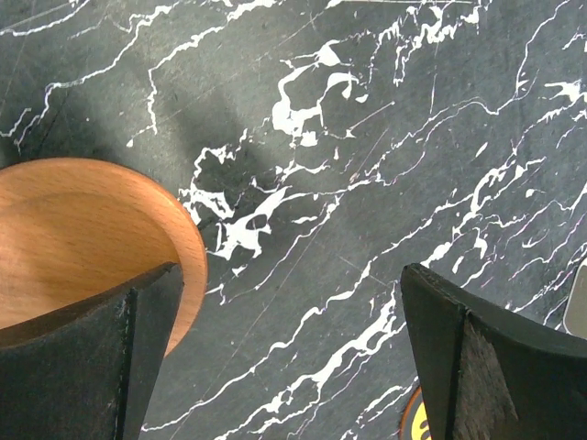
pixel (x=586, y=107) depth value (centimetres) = 24.4
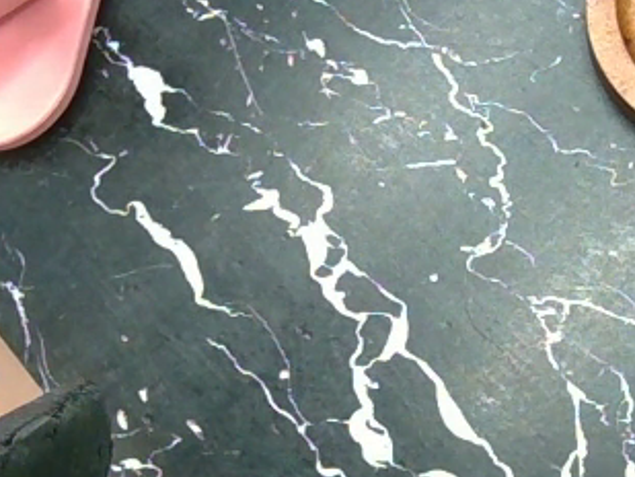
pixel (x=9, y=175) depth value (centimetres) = 36.5
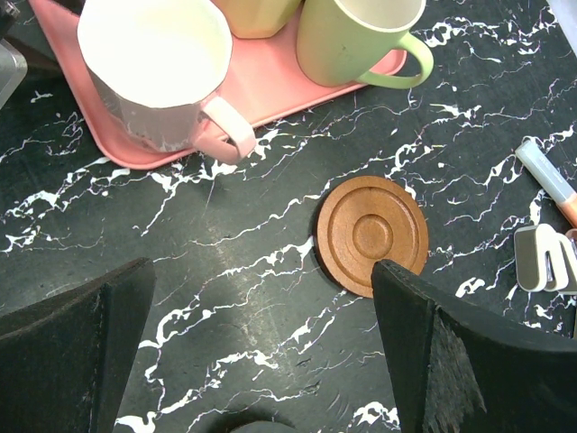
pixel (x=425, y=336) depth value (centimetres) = 9.7
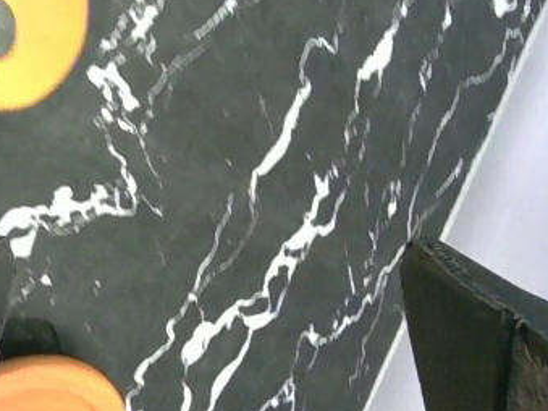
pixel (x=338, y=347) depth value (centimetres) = 39.0
